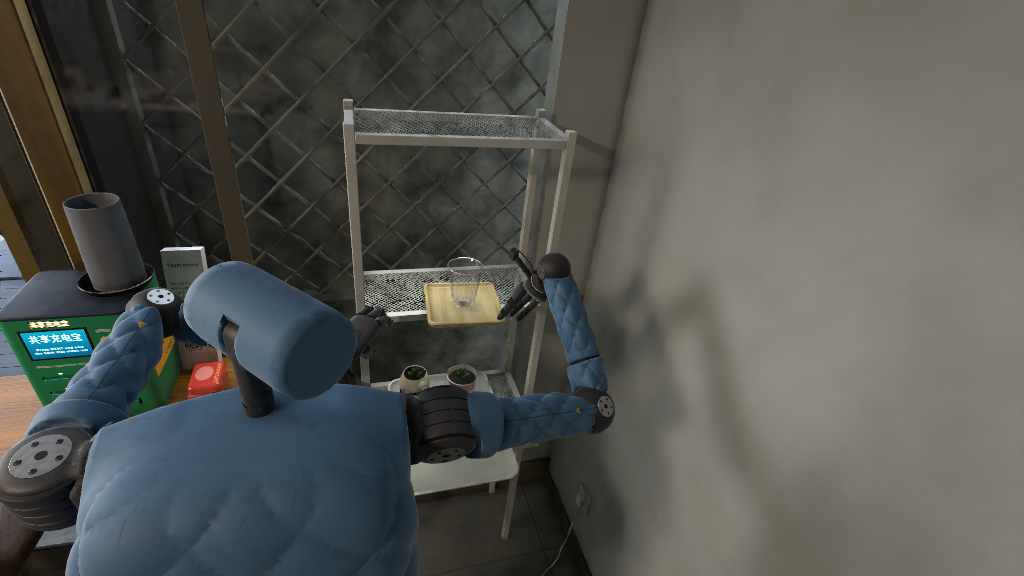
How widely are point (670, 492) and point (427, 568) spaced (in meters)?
1.054

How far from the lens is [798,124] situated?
33.65 inches

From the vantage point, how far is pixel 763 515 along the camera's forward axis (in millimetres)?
985

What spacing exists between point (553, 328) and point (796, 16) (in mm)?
1164

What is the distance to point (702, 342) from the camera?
1.134m

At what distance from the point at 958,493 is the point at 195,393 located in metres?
1.510

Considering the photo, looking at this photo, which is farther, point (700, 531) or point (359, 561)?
point (700, 531)

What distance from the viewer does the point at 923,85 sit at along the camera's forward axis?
0.664m

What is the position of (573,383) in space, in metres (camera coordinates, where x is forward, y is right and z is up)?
(0.976, 0.123, -0.191)

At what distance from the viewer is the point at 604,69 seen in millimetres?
1322

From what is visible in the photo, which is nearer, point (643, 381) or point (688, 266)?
point (688, 266)

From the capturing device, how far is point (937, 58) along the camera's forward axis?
0.646 metres

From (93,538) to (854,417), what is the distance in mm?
1034

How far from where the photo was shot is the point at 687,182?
115.2 centimetres

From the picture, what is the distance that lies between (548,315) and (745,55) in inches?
39.60

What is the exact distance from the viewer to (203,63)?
3.510 feet

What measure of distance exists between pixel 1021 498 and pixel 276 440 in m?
0.915

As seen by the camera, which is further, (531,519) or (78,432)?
(531,519)

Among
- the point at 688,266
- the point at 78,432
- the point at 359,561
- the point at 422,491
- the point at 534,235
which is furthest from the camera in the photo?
the point at 534,235

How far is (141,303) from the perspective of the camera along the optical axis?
0.845 m

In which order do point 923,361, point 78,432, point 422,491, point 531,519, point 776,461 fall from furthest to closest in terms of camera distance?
point 531,519 > point 422,491 > point 776,461 > point 923,361 > point 78,432

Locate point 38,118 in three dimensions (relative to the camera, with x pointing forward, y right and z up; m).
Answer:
(1.004, -0.973, 0.348)

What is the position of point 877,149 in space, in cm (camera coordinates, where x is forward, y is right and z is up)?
(72.8, 54.5, 20.6)
